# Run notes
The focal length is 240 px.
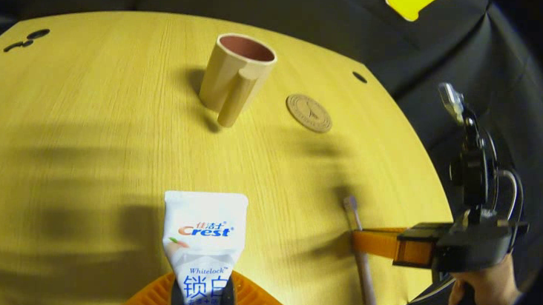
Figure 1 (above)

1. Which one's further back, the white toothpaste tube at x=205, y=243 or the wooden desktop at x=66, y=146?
wooden desktop
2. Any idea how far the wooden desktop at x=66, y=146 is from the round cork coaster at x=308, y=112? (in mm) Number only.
371
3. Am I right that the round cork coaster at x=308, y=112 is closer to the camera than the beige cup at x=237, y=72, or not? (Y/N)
N
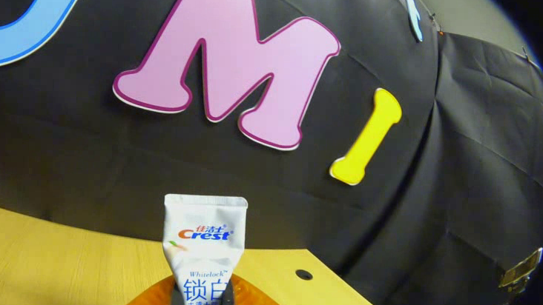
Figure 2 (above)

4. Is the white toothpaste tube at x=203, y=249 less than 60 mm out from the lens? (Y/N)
N
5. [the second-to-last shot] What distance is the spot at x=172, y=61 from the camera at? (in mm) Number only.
345
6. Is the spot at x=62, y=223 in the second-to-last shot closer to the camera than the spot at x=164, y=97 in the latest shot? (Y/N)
Y
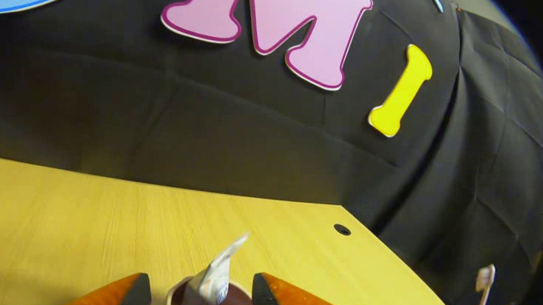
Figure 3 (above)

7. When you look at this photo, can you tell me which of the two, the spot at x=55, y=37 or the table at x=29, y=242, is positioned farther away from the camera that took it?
spot at x=55, y=37
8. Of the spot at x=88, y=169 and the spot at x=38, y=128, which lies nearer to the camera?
spot at x=38, y=128
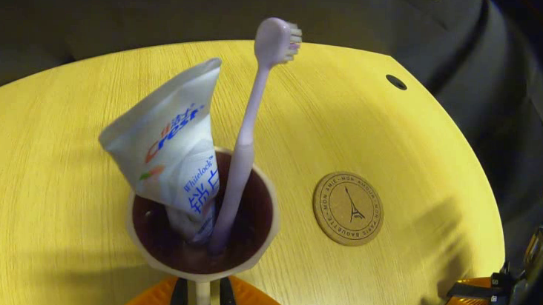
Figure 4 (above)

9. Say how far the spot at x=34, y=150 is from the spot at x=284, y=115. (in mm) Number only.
331
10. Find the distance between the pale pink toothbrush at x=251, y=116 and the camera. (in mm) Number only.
114
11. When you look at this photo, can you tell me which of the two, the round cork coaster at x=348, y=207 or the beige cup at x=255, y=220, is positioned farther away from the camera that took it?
round cork coaster
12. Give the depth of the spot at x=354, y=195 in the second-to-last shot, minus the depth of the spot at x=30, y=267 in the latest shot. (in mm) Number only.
605
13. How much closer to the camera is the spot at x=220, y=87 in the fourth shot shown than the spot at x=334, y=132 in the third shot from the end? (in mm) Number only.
211
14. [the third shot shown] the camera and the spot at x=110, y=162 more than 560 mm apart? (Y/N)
N
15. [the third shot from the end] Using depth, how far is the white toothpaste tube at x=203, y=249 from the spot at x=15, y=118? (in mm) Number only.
369
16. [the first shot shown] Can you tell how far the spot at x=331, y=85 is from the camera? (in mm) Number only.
531
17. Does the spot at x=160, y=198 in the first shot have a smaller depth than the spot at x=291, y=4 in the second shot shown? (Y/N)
Y
